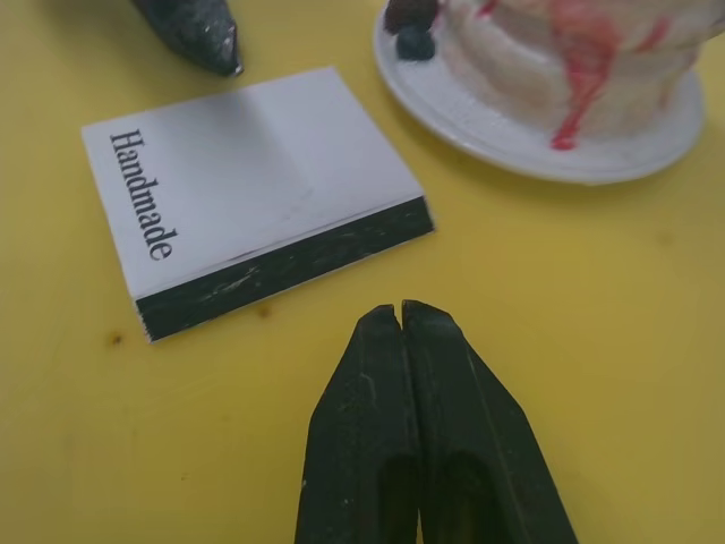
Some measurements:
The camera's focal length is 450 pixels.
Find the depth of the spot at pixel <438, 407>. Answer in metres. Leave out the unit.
0.064

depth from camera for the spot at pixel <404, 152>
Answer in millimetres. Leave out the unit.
151

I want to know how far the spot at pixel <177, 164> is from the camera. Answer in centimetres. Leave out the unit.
12.8

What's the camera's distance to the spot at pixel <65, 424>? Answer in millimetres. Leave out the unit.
98

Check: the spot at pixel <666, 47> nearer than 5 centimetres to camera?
Nope

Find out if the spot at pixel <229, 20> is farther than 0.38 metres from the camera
Nope

